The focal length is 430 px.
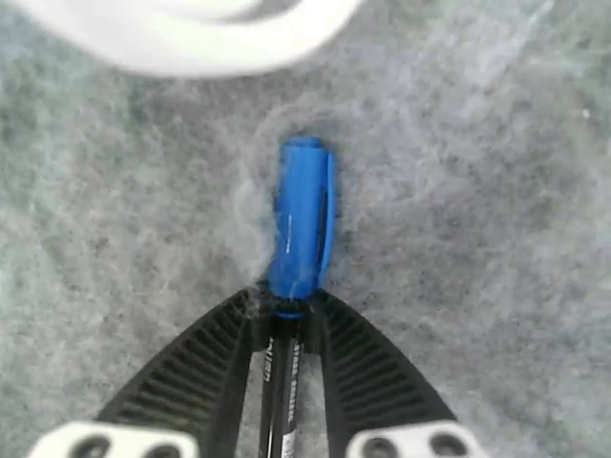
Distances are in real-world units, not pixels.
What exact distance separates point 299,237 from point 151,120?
0.165ft

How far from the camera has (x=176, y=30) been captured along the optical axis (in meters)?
0.109

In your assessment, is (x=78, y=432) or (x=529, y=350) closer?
(x=78, y=432)

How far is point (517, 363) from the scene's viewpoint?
0.122m

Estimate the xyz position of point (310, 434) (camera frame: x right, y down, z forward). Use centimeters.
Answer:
(-0.1, 6.2, 13.0)

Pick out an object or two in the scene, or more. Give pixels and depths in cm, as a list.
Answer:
- blue-capped pen (301,219): 11.6 cm

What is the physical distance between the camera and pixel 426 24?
0.345 ft

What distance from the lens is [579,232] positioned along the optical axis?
114 mm

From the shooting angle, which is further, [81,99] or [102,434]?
[81,99]

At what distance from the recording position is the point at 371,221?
11.7cm

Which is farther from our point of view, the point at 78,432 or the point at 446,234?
the point at 446,234

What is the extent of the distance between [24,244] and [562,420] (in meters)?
0.165

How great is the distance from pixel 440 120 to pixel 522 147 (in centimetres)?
2.2

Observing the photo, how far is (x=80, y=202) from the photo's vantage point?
122 millimetres

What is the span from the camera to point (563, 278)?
4.59 inches

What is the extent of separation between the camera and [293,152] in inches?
4.41

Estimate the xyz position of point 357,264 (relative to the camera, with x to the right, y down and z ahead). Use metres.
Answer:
(0.012, 0.010, 0.119)

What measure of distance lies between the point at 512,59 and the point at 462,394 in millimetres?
91
